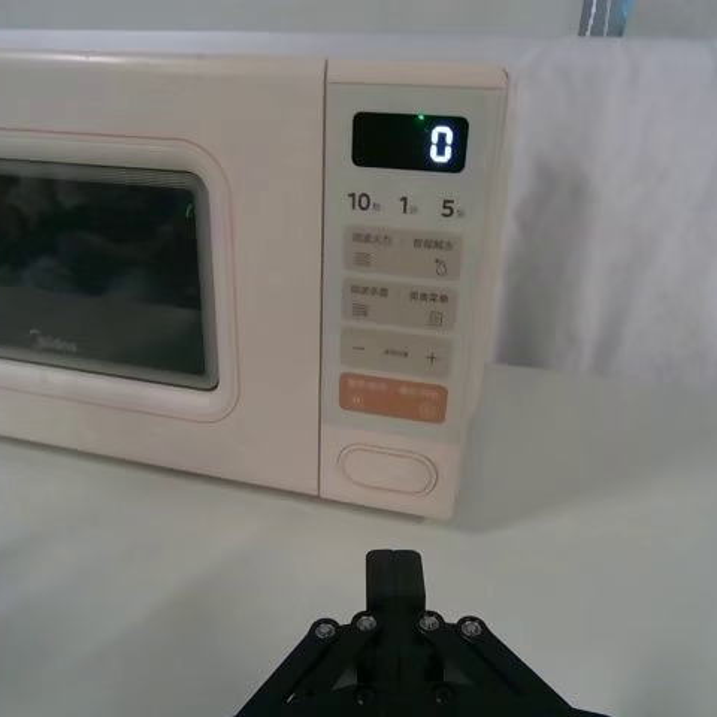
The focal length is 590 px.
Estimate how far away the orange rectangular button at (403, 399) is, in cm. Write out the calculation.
True size ~ 5.7 cm
Endpoints: (340, 391), (445, 405)
Apparent size = sqrt((445 - 340)**2 + (405 - 391)**2) = 106 px
Distance = focal length * true size / apparent size = 590 * 5.7 / 106 = 31.7 cm
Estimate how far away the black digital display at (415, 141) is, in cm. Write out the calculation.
True size ~ 5.1 cm
Endpoints: (353, 138), (467, 145)
Apparent size = sqrt((467 - 353)**2 + (145 - 138)**2) = 114 px
Distance = focal length * true size / apparent size = 590 * 5.1 / 114 = 26.4 cm
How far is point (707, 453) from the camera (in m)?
0.448
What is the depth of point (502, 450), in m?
0.440
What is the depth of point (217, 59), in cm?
27.3
